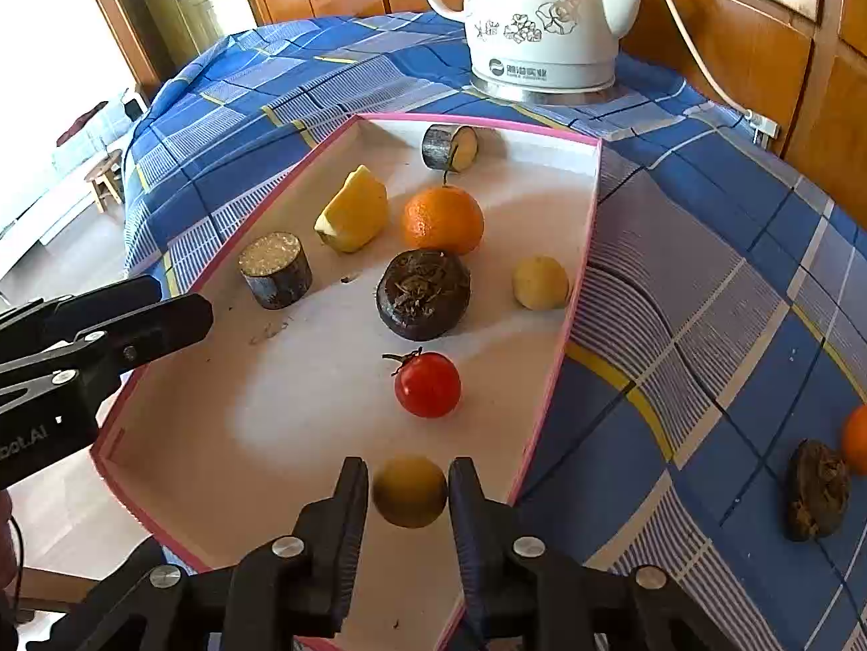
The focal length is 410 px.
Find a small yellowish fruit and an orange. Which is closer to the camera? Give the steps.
Small yellowish fruit: pixel (358, 212), depth ≈ 21.3 cm
Orange: pixel (443, 218), depth ≈ 18.5 cm
Comparison: 18.5 < 21.3
Closer: orange
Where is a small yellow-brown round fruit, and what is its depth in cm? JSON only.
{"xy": [410, 485], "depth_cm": 11.3}
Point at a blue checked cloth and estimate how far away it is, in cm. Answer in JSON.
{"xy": [742, 314], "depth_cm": 17.2}
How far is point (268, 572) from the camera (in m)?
0.07
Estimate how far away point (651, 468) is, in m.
0.13
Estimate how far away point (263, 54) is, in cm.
58.3
